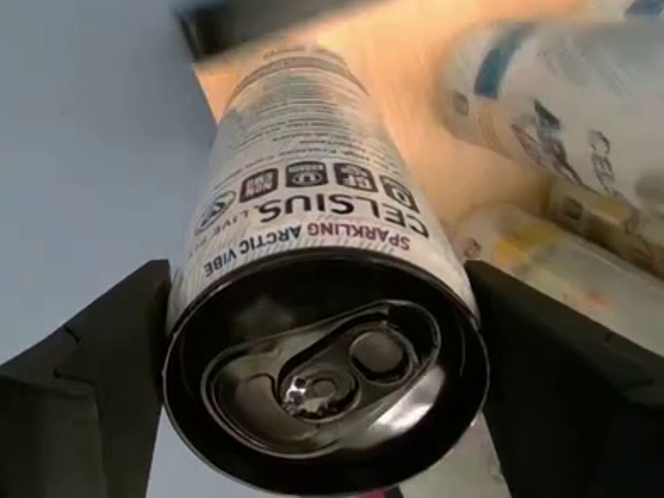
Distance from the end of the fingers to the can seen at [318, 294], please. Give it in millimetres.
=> ~28 millimetres
